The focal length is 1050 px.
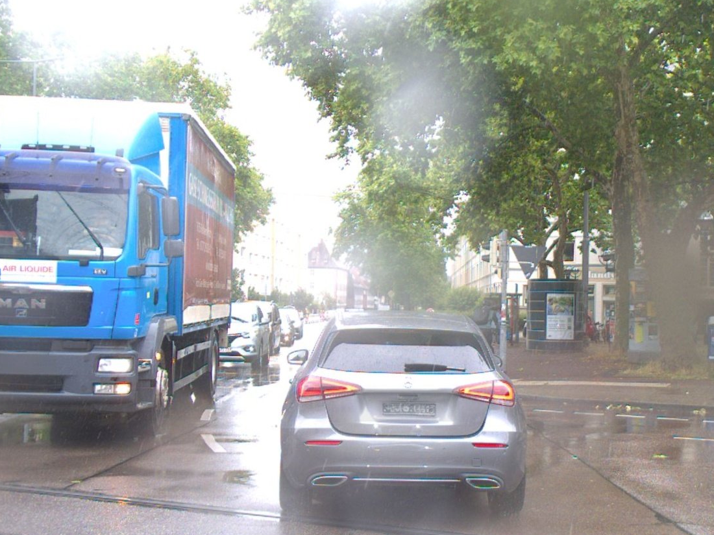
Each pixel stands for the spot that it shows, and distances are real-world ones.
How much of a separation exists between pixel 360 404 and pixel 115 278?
15.6ft

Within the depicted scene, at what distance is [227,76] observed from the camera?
7194cm

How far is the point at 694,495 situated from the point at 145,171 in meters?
6.55

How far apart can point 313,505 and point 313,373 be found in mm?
830

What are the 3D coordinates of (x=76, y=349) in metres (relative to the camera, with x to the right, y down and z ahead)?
(-2.86, 0.80, 10.87)

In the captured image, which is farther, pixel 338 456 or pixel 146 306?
pixel 146 306

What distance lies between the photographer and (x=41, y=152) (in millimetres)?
12895

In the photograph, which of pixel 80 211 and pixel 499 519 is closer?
pixel 499 519

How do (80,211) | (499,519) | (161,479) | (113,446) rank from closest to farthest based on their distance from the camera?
(499,519)
(161,479)
(113,446)
(80,211)

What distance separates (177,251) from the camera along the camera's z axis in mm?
11223

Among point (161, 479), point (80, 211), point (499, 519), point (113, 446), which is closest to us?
point (499, 519)

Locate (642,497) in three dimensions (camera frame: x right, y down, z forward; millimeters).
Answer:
(2338, 1791, 8425)

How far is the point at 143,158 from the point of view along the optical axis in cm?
1245

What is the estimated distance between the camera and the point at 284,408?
6.86 m

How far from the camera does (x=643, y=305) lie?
3110cm

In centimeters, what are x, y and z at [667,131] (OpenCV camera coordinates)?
(988, -412, 3296)

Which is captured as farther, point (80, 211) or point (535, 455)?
point (80, 211)

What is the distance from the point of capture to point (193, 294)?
13673mm

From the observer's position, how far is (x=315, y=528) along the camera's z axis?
6.75 meters

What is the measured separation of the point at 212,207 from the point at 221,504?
27.2 ft

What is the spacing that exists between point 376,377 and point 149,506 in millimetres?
2054

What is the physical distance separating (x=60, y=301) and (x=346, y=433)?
16.4ft

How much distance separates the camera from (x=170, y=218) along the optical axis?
43.3 ft
